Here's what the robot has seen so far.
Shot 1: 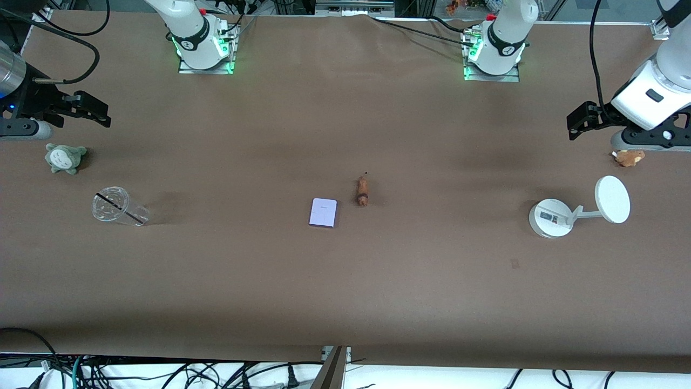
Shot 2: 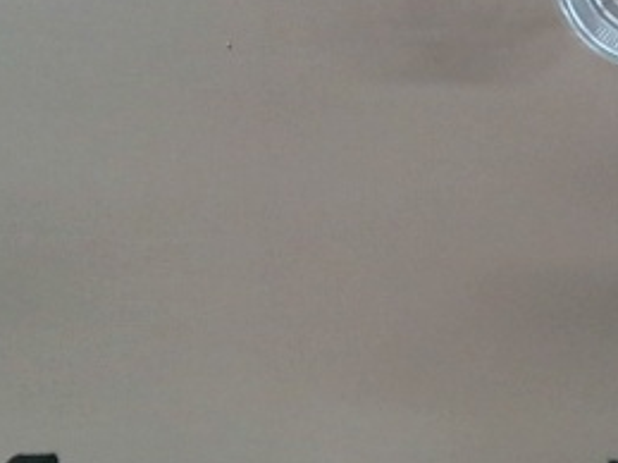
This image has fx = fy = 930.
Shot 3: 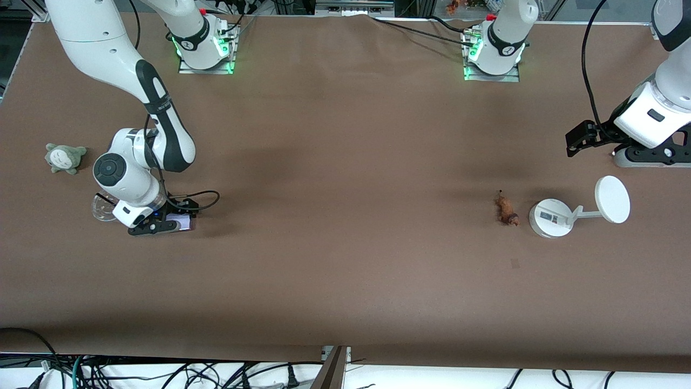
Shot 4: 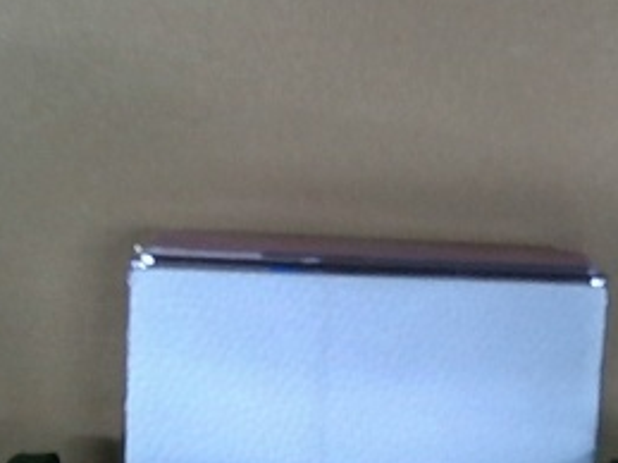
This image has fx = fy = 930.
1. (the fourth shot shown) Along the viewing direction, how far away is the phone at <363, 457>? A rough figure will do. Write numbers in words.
fifteen centimetres
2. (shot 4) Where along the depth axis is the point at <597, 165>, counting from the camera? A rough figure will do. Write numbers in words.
fifteen centimetres
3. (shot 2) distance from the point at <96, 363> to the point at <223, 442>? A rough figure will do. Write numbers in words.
ten centimetres
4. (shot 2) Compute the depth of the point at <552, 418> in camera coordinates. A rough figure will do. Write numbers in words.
sixty-two centimetres
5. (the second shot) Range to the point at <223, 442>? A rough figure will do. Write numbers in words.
sixty-four centimetres
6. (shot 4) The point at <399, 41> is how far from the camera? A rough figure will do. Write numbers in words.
fifteen centimetres
